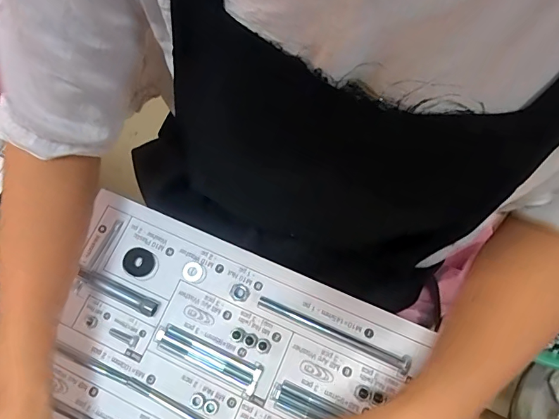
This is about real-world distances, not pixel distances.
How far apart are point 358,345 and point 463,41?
30.0 cm

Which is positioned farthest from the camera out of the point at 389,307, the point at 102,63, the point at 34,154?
the point at 389,307

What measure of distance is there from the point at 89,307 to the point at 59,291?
0.08 metres

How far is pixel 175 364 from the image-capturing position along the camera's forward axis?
0.42 meters

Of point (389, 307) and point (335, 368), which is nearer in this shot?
point (335, 368)

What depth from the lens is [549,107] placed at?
236 millimetres

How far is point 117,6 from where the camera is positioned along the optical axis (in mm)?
274

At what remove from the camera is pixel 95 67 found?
1.004ft

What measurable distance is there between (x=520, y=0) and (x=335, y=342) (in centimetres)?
32.3

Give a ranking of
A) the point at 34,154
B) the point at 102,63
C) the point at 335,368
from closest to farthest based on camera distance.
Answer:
the point at 102,63
the point at 34,154
the point at 335,368

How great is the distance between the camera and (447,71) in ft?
0.75

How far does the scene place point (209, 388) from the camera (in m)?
0.41

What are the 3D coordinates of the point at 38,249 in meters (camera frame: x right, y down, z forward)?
(-0.201, 0.033, 0.347)

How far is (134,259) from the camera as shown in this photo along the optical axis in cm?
44.5

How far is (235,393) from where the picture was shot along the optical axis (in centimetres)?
41.0

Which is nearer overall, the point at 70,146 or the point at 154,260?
the point at 70,146

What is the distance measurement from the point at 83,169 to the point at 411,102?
28.5 cm

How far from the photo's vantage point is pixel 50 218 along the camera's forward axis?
35.5 cm

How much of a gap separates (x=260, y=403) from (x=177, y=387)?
0.08 m

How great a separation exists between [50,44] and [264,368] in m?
0.33

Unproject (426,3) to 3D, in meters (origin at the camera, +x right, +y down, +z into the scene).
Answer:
(0.064, -0.091, 0.198)

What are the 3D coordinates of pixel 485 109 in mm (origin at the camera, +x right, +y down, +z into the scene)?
(109, -53, 242)

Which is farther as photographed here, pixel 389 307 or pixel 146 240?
pixel 389 307
